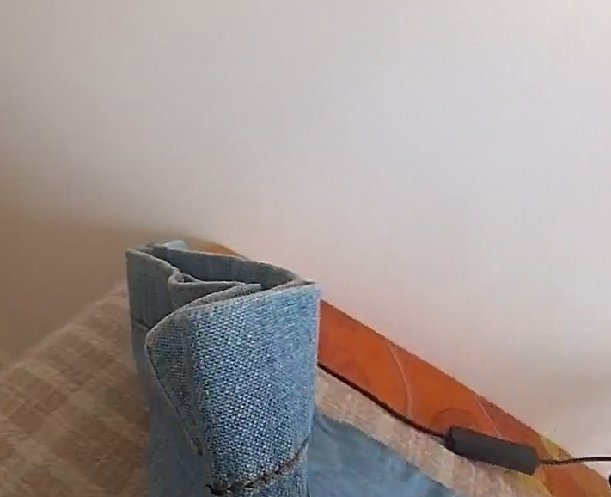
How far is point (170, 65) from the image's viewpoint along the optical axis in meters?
0.42

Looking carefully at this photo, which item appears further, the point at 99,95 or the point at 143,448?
the point at 99,95

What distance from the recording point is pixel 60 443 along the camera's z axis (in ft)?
0.62

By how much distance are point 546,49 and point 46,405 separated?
0.39 meters

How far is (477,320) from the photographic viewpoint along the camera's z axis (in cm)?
41.9

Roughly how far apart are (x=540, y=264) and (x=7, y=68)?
534 millimetres

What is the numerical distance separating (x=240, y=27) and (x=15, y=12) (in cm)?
25.0

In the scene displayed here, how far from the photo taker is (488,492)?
0.877ft

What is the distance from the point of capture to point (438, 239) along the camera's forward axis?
0.41 m

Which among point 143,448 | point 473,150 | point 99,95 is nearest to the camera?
point 143,448

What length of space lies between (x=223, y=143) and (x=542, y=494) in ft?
1.18

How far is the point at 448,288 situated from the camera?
0.42 m

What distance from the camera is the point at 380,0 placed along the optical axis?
365mm

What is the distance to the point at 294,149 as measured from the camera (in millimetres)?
419

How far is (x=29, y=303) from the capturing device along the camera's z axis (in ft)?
1.77

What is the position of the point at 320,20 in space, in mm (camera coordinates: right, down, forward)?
(14, -177, 382)

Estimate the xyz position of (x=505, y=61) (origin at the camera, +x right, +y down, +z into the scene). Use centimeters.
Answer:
(14.8, -14.2, 35.5)

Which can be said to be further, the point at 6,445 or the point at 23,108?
the point at 23,108

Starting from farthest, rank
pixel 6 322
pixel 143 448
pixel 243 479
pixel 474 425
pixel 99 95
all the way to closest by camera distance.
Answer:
pixel 6 322 → pixel 99 95 → pixel 474 425 → pixel 143 448 → pixel 243 479

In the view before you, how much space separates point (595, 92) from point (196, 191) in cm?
33.6

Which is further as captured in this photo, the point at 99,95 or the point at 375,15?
the point at 99,95

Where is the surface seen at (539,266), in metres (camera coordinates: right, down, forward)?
(0.186, 0.008, 0.392)

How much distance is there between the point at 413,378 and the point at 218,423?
12.03 inches
